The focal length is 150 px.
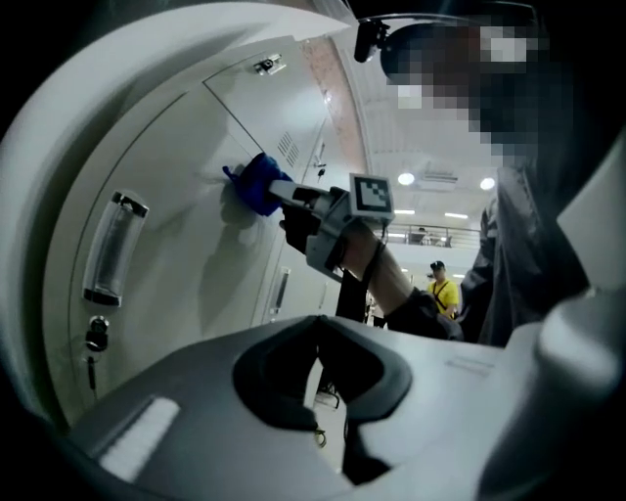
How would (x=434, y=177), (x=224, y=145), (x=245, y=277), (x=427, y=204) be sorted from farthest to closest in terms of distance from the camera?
1. (x=427, y=204)
2. (x=434, y=177)
3. (x=245, y=277)
4. (x=224, y=145)

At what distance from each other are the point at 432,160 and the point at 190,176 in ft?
16.87

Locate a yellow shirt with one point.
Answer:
(443, 289)

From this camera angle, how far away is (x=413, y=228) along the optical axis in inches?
171.51

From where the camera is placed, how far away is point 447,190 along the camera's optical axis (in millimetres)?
3452

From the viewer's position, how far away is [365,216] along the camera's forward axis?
0.590 ft

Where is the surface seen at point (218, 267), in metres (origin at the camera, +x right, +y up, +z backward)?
(-0.135, -0.025, -0.186)

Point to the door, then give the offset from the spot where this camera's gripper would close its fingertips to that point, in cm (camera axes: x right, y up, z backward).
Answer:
(186, 245), offset (-16.0, 5.9, -3.3)

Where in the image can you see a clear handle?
[113,249]

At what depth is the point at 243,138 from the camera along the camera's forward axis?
187mm

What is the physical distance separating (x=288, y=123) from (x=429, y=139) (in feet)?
14.51

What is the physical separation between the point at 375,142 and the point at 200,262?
4497 mm

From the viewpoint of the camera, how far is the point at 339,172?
2.056 feet

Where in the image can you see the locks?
(95, 337)

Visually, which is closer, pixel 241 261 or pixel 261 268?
pixel 241 261

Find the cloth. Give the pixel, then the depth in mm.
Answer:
(257,184), 197 mm

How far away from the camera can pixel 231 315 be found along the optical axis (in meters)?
0.21

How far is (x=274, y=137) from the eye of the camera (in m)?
0.25

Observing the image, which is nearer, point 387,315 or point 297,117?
point 387,315

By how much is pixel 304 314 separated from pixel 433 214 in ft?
18.73

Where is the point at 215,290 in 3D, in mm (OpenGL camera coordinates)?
(-140, -57, -183)

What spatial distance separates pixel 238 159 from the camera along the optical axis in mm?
189
